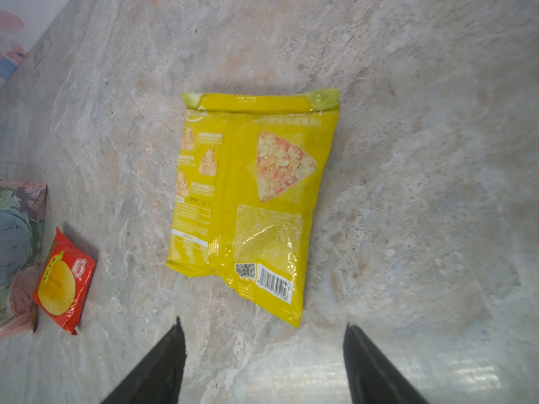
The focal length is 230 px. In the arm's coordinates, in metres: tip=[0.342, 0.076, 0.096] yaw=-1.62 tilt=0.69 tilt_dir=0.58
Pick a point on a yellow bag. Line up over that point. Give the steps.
Yellow bag: at (252, 200)
Spot straight below the gripper: (312, 287)
Gap right in the picture ≈ -0.033 m
Gap up in the picture ≈ 0.059 m
Picture right, in the arm's axes = (cos(yaw), sin(yaw)) = (cos(-1.62), sin(-1.62)) = (-0.049, -0.999)
Picture up, in the arm's axes = (-sin(yaw), cos(yaw)) = (0.999, -0.049)
Move = gap right · picture right + gap up · picture up = -0.033 · (-0.049, -0.999) + 0.059 · (0.999, -0.049) = (0.061, 0.030) m
Target = tip + move = (0.342, 0.076) + (0.061, 0.030) = (0.403, 0.106) m
Length of the move = √(0.061² + 0.030²) = 0.068 m
Lined up to begin with (within 0.02 m)? 0.068 ≥ 0.02, so no
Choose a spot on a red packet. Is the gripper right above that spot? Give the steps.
Red packet: at (63, 283)
Spot straight below the gripper: (312, 287)
Gap right in the picture ≈ -0.302 m
Gap up in the picture ≈ -0.023 m
Picture right, in the arm's axes = (cos(yaw), sin(yaw)) = (cos(-1.62), sin(-1.62)) = (-0.049, -0.999)
Picture up, in the arm's axes = (-sin(yaw), cos(yaw)) = (0.999, -0.049)
Move = gap right · picture right + gap up · picture up = -0.302 · (-0.049, -0.999) + (-0.023) · (0.999, -0.049) = (-0.008, 0.303) m
Target = tip + move = (0.342, 0.076) + (-0.008, 0.303) = (0.334, 0.379) m
Length of the move = √((-0.008)² + 0.303²) = 0.303 m
Lined up (within 0.02 m)? 0.303 ≥ 0.02, so no
